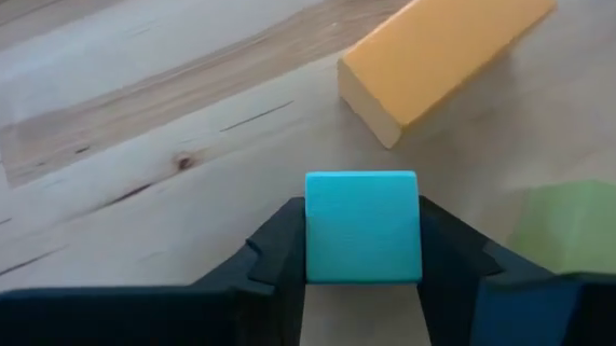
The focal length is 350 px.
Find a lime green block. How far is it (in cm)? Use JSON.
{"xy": [587, 226], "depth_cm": 9.0}
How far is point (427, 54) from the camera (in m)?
0.10
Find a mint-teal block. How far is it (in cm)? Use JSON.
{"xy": [363, 211], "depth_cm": 9.3}
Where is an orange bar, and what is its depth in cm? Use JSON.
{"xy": [447, 45], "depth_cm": 10.0}
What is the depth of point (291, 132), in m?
0.13
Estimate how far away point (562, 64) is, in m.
0.13
